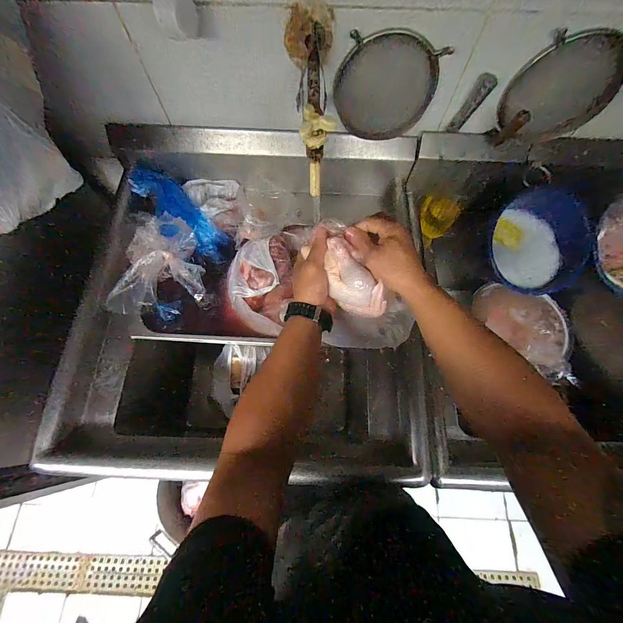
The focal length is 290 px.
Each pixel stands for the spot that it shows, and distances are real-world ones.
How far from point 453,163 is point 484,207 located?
0.450 feet

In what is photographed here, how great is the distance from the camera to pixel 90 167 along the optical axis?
0.661 metres

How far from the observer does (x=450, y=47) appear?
0.509 m

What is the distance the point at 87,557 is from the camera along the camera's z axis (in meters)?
1.260

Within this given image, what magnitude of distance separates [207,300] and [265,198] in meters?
0.297

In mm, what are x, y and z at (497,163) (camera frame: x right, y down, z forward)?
(428, -340, 665)

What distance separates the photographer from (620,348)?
790 millimetres

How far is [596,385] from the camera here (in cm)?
87.4

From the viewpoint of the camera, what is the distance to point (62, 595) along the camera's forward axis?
1.209 meters

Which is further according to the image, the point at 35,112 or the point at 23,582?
the point at 23,582

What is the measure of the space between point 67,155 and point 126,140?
4.82 inches

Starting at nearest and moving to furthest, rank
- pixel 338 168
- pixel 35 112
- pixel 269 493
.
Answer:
1. pixel 269 493
2. pixel 35 112
3. pixel 338 168

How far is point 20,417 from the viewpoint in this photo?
2.032 ft

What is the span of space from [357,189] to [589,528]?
2.481 feet

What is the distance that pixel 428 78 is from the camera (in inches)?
21.78

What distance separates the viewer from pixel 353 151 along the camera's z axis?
663mm

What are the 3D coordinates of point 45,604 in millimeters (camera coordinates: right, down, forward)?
(-1094, 1206, 1189)

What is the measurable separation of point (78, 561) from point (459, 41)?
2.151 metres

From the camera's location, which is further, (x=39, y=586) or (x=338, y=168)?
(x=39, y=586)

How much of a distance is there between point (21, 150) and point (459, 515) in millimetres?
1679

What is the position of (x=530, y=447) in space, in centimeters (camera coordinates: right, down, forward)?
(22.9, 14.2, 30.2)

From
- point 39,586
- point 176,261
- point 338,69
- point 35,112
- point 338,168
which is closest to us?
point 35,112

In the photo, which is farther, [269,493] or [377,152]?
[377,152]
